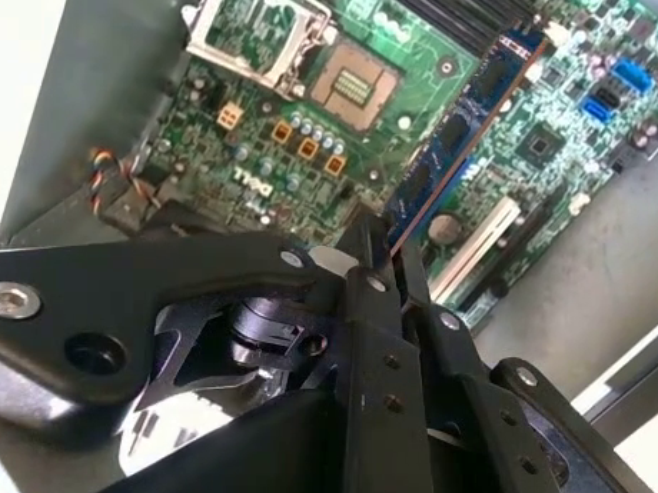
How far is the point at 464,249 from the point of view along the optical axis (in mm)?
355

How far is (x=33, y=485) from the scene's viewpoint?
0.210 ft

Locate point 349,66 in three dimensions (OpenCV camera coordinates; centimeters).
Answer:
(1.2, -10.0, 31.8)

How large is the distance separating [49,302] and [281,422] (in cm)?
3.5

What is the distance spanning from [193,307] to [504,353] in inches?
11.37

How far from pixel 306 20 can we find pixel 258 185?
104 mm

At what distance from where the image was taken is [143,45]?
0.275m

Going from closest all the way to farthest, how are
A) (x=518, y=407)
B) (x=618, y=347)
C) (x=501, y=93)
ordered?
(x=518, y=407) < (x=501, y=93) < (x=618, y=347)

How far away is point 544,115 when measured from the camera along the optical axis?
31.9cm

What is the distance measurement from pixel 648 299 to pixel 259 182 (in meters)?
0.229

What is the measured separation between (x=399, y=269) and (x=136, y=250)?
2.74 inches

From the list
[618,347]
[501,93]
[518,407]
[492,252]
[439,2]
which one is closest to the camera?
[518,407]

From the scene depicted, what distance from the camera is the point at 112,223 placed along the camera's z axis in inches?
12.32

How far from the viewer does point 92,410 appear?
6.7 cm

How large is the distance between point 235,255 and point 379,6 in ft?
0.793

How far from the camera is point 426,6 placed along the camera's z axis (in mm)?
297

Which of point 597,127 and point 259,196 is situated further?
point 259,196

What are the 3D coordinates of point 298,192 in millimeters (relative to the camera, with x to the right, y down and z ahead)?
(-19, -34, 360)

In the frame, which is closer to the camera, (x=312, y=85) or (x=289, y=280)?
(x=289, y=280)

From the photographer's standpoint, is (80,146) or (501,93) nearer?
(501,93)

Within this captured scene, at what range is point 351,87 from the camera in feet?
1.068

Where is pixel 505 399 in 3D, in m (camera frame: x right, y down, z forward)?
(0.030, 0.026, 0.094)

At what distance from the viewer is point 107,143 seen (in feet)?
0.996
